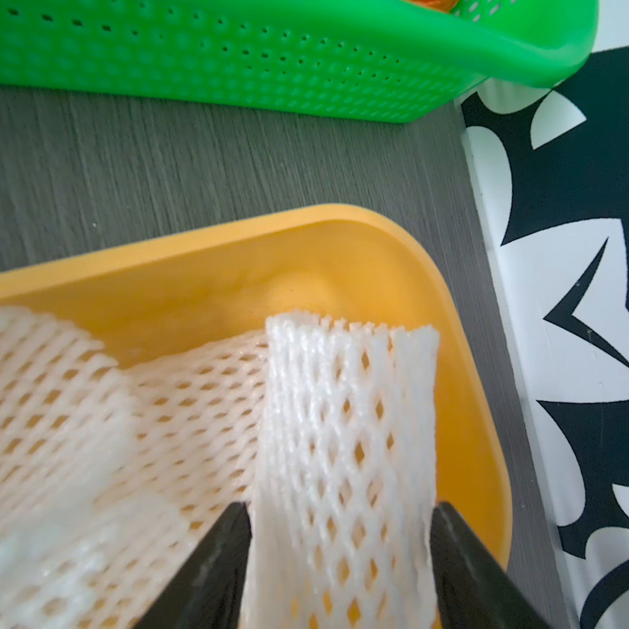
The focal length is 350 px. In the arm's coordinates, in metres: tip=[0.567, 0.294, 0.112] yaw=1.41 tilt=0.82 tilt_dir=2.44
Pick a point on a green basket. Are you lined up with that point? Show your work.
Green basket: pixel (373, 77)
Going straight down, the gripper lands at: (259, 465)
Gap right in the image ≈ 0.023 m
Gap up in the image ≈ 0.163 m
Image right, in the arm's axes = (cos(yaw), sin(yaw)) = (cos(1.41), sin(1.41)) = (0.160, 0.987)
Image up, in the arm's axes = (-sin(yaw), cos(yaw)) = (-0.987, 0.160)
Move = gap right · image right + gap up · image up = 0.023 · (0.160, 0.987) + 0.163 · (-0.987, 0.160) = (-0.157, 0.049) m
New position = tip + move = (0.567, 0.294) + (-0.157, 0.049) = (0.410, 0.343) m
Length of the move = √((-0.157)² + 0.049²) = 0.164 m
Lined up (within 0.02 m)? 0.164 ≥ 0.02, so no
